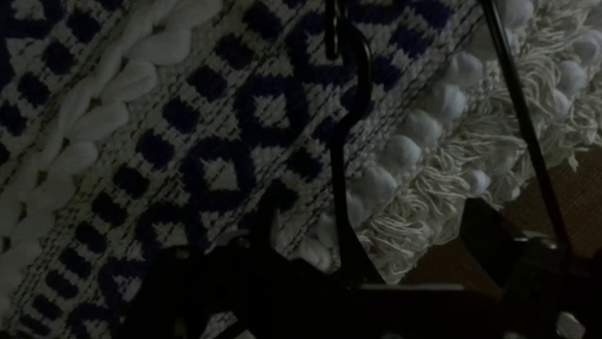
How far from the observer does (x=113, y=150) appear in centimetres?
18.0

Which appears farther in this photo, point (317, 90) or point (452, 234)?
point (452, 234)

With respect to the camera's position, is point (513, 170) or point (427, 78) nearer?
point (427, 78)

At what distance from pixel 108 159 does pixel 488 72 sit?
0.207 metres

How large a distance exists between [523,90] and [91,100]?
0.229 meters

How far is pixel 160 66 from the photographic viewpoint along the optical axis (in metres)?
0.176

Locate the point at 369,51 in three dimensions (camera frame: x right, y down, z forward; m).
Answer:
(0.033, -0.059, 0.170)

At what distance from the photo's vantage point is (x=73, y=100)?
0.178 metres

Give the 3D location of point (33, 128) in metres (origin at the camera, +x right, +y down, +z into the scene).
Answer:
(-0.144, -0.023, 0.184)

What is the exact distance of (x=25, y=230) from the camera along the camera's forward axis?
19.3cm

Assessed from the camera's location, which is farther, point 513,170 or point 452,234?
point 452,234

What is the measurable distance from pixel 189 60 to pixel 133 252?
4.27 inches

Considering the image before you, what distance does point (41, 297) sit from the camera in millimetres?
206

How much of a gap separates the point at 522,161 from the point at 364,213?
0.353ft

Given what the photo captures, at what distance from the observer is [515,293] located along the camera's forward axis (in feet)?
0.279

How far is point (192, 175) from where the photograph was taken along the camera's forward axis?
18.1 centimetres

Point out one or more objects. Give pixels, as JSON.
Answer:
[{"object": "black hanger", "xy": [337, 167]}]

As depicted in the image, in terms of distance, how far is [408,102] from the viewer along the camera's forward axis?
185 millimetres
